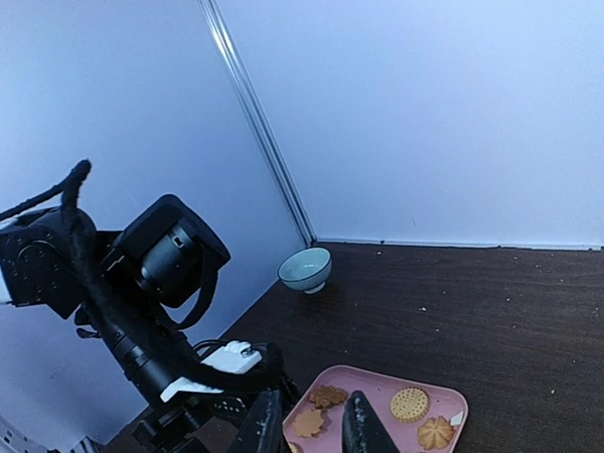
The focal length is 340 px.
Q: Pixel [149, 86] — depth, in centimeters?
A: That's 60.1 centimeters.
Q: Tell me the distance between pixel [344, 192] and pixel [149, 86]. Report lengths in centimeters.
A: My estimate is 48.3 centimeters.
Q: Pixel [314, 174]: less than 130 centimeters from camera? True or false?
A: true
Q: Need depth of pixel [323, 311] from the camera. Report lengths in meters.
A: It's 0.616 meters away.
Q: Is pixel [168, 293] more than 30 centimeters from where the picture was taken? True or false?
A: false
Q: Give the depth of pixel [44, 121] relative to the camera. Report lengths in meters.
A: Roughly 0.456 meters.
